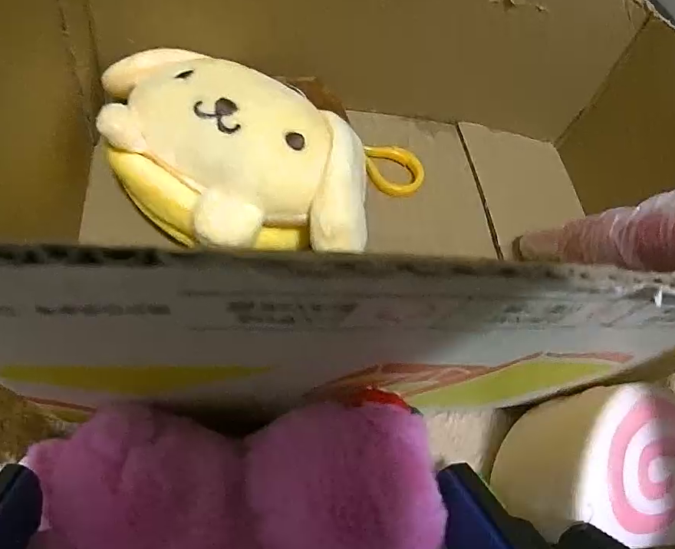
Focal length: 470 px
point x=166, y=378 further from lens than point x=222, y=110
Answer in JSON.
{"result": false}

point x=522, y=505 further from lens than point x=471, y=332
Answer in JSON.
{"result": true}

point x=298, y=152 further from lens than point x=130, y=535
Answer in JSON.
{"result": true}

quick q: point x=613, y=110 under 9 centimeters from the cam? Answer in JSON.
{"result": false}

